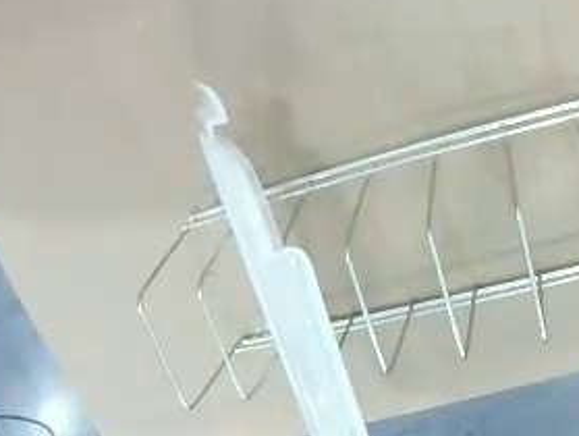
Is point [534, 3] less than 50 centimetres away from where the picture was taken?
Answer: Yes.
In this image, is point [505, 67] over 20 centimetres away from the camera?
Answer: Yes.
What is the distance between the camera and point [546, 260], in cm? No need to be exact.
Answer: 40 centimetres.
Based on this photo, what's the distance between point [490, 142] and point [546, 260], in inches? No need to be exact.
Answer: 3 inches.
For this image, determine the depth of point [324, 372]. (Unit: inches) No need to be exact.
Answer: 10 inches.
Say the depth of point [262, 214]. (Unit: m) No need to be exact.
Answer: 0.26 metres.
